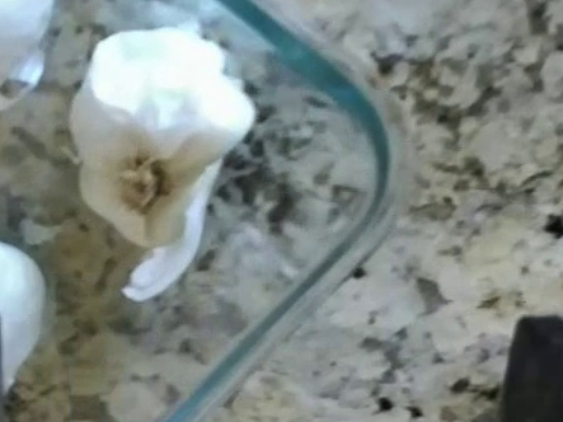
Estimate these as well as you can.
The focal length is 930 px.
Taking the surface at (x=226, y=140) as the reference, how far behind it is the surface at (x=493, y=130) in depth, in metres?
0.059
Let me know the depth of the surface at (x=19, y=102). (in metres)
0.252
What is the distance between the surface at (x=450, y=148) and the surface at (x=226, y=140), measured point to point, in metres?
0.084
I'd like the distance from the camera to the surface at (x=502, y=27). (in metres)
0.269
